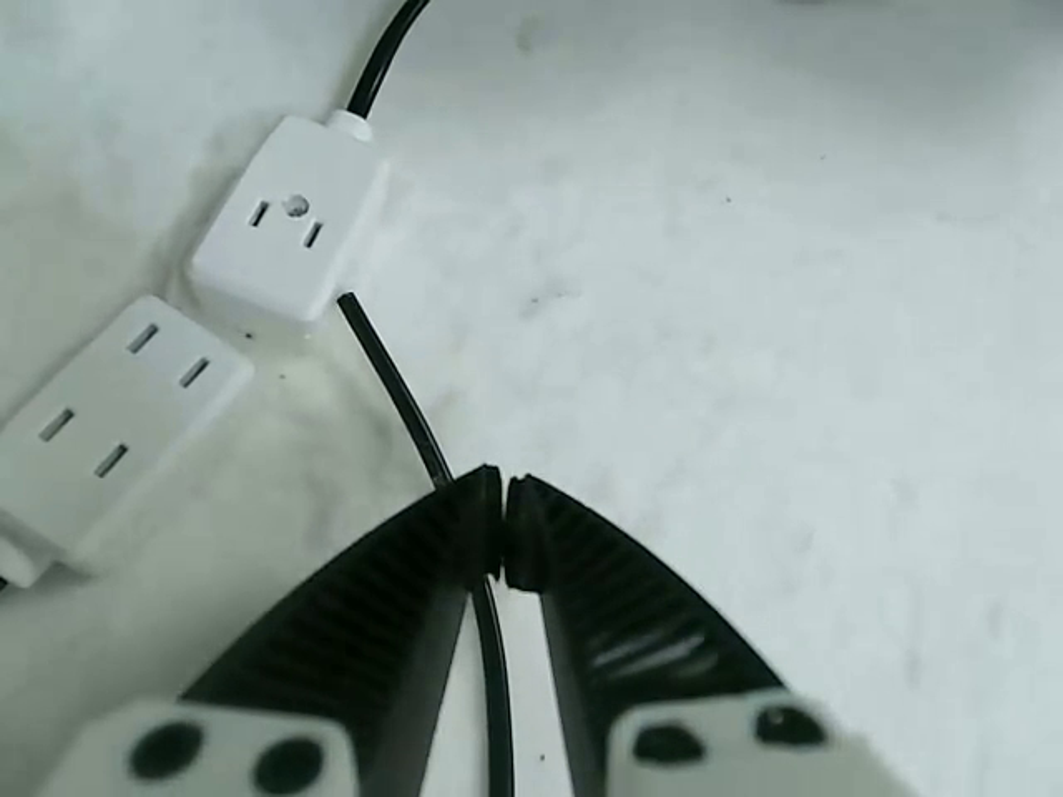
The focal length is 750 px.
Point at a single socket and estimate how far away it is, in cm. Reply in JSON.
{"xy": [289, 226], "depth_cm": 17.0}
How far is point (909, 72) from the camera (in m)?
0.264
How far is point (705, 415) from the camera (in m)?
0.198
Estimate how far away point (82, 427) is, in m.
0.149
